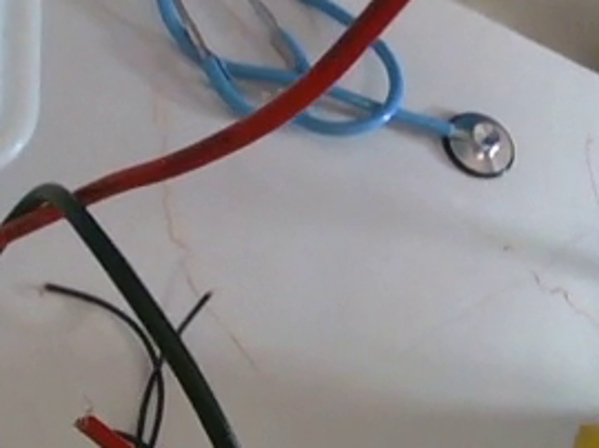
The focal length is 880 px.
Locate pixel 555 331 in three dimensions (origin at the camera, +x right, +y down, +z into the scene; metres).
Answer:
(0.141, 0.058, 0.493)

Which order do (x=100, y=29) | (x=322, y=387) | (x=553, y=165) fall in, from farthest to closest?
1. (x=553, y=165)
2. (x=100, y=29)
3. (x=322, y=387)

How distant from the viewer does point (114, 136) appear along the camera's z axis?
458 mm

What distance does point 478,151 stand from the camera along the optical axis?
20.92 inches

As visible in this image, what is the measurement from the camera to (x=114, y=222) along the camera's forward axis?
43.3 cm

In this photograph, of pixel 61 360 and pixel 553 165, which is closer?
pixel 61 360

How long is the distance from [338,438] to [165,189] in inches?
5.90

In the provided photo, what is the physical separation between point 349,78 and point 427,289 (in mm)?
139

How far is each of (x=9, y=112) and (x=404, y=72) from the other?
0.296 meters

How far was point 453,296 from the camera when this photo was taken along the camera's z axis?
481 millimetres

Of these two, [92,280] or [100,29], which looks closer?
[92,280]

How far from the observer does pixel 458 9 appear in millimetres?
601

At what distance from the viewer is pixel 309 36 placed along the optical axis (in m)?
0.537

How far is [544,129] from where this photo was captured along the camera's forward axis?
570 millimetres

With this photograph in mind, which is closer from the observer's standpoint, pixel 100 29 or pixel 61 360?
pixel 61 360

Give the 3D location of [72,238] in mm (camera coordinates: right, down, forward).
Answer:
(-110, 7, 421)

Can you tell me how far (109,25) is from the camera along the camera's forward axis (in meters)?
0.493

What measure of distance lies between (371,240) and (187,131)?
0.117m

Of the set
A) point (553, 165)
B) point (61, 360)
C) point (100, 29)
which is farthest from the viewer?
point (553, 165)

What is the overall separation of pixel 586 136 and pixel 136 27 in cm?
30.2

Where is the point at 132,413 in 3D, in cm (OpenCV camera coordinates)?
(-7.4, 8.3, 39.0)

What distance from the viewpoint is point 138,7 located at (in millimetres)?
507

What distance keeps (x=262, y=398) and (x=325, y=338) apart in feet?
0.153
